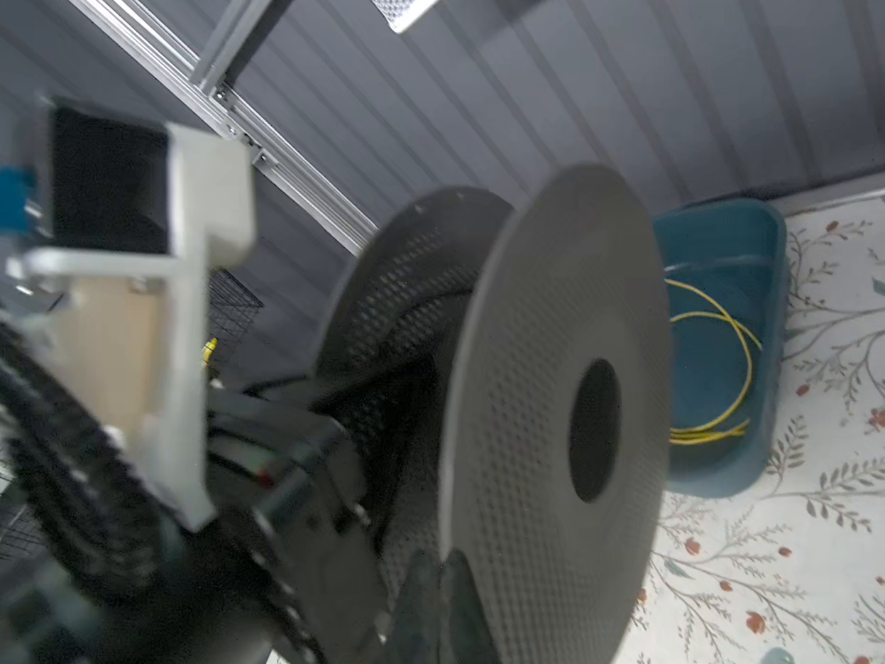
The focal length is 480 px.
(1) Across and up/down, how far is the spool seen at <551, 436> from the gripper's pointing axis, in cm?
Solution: 3.9 centimeters right, then 2.3 centimeters down
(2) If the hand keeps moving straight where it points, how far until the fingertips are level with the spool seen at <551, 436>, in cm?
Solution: 6.5 centimeters
